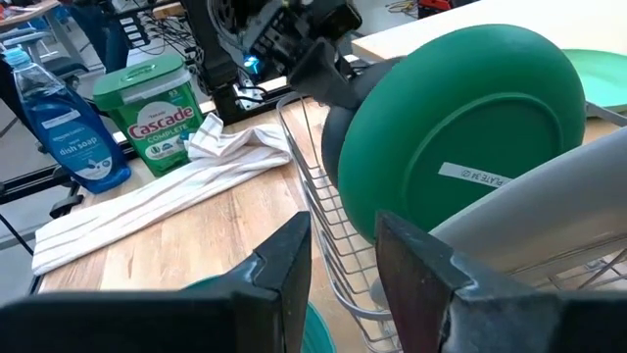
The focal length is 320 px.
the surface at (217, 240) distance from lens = 0.494 metres.
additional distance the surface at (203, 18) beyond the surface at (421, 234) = 0.536 metres.
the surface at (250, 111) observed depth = 0.794 metres.
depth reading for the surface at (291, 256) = 0.072 metres.
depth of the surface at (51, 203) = 0.701 metres.
